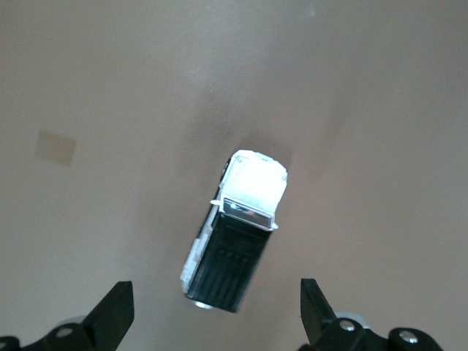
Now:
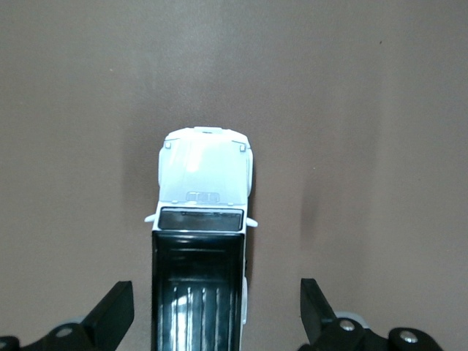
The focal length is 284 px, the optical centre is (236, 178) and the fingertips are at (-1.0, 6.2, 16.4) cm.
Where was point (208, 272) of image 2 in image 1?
[244, 246]
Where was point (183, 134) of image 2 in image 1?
[250, 155]
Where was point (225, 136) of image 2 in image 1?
[275, 166]
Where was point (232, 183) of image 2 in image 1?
[269, 198]
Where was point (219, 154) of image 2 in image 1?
[268, 177]
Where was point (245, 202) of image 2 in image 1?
[274, 212]
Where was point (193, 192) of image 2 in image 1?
[245, 195]
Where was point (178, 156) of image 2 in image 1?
[244, 168]
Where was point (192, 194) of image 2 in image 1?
[244, 196]
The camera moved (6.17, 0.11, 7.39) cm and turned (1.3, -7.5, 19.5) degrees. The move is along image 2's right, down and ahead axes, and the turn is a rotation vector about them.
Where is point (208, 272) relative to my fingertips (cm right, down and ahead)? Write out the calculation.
Match in image 1: (244, 246)
Lens distortion: small
Corrected for the turn = (244, 246) rotated by (-1.3, 7.5, -19.5) degrees = (305, 241)
Shift in x = 305 - 208 = 97 px
Pixels from centre = 305 - 236 = 69 px
Depth = (focal length * move right - pixels from centre * move ahead) / shift = (284 * 6.17 - 69 * 7.39) / 97 = (1752.28 - 509.91) / 97 = 1242.37 / 97 = 12.8 cm
Right of the camera = (x - centre x) * depth / focal length = (208 - 236) * 12.8 / 284 = -1.3 cm
Down from the camera = (y - centre y) * depth / focal length = (272 - 178) * 12.8 / 284 = 4.2 cm
Offset = (right, down, depth) - fingertips = (-1.3, 4.2, 12.8) - (-1.0, 6.2, 16.4) = (-0.3, -2.0, -3.6) cm
Between the fingers? no
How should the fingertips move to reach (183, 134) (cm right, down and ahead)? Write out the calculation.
Match in image 1: (250, 155)
Lens distortion: small
Corrected for the turn = (250, 155) rotated by (-1.3, 7.5, -19.5) degrees = (279, 151)
Shift in x = 279 - 183 = 96 px
Pixels from centre = 279 - 236 = 43 px
Depth = (focal length * move right - pixels from centre * move ahead) / shift = (284 * 6.17 - 43 * 7.39) / 96 = (1752.28 - 317.77) / 96 = 1434.51 / 96 = 14.9 cm
Right of the camera = (x - centre x) * depth / focal length = (183 - 236) * 14.9 / 284 = -2.8 cm
Down from the camera = (y - centre y) * depth / focal length = (134 - 178) * 14.9 / 284 = -2.3 cm
Offset = (right, down, depth) - fingertips = (-2.8, -2.3, 14.9) - (-1.0, 6.2, 16.4) = (-1.8, -8.5, -1.5) cm
Between the fingers? no
